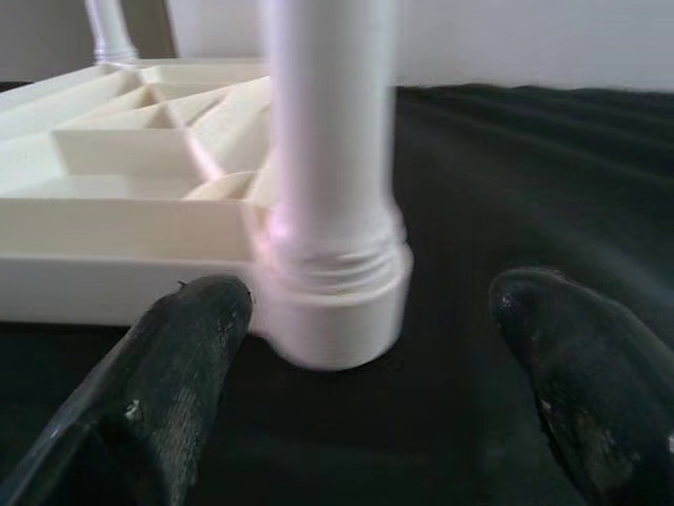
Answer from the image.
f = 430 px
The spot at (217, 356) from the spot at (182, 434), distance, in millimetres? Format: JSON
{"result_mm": 16}
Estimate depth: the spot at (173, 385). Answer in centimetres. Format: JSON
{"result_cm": 6.4}
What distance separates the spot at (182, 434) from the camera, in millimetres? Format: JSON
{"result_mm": 66}
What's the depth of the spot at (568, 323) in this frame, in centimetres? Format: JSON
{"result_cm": 7.4}
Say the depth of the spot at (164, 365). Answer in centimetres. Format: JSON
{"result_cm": 6.4}
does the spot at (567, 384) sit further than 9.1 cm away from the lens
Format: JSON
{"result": false}
